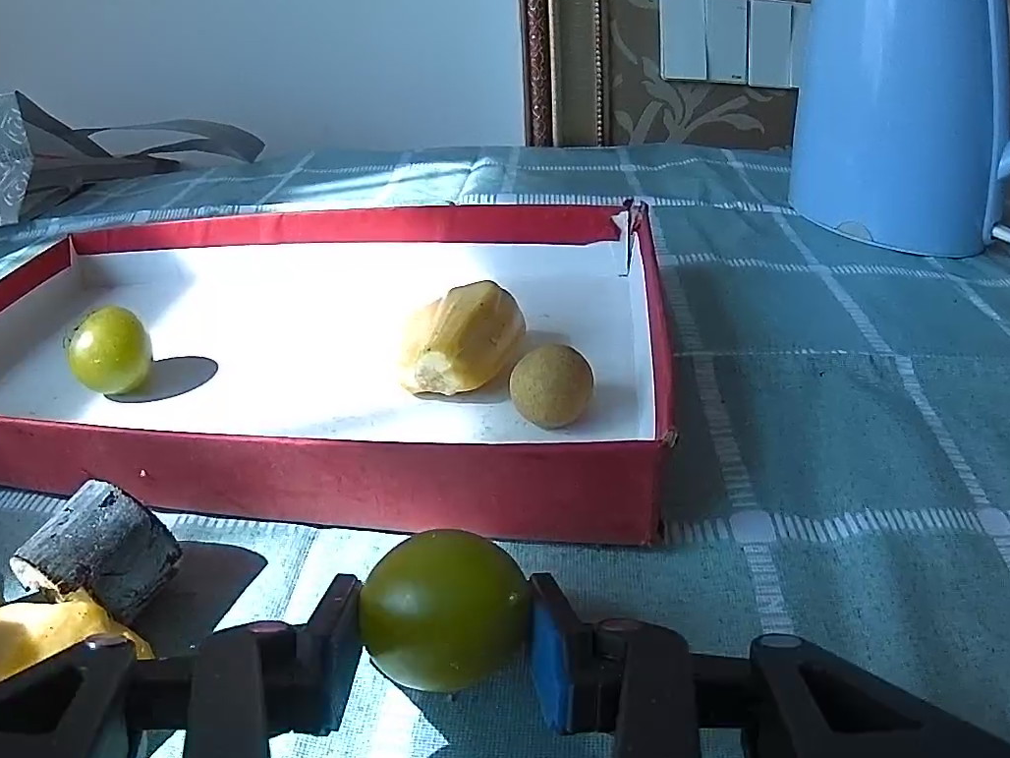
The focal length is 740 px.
<question>To decrease the gap between the bark-covered chunk and the blue kettle by moving only the bark-covered chunk, do I sweep it right or left in the image?</question>
<answer>right</answer>
<question>If a horizontal line swept down the image from its top edge, which would it touch first, the peeled yellow fruit at pixel x=465, y=335 or the green tomato at pixel x=444, y=609?</question>
<answer>the peeled yellow fruit</answer>
<question>Knock the green tomato at pixel x=444, y=609 into the bark-covered chunk: which way does the bark-covered chunk go on camera, right or left?</question>
<answer>left</answer>
<question>To have a horizontal scan of the image reach the small brown round fruit at pixel x=550, y=385 before the blue kettle, should it begin at the left or right edge?</question>
<answer>left</answer>
<question>When painting this scene from back to front, would the green tomato at pixel x=444, y=609 be painted before the peeled yellow fruit at pixel x=465, y=335?</question>
<answer>no</answer>
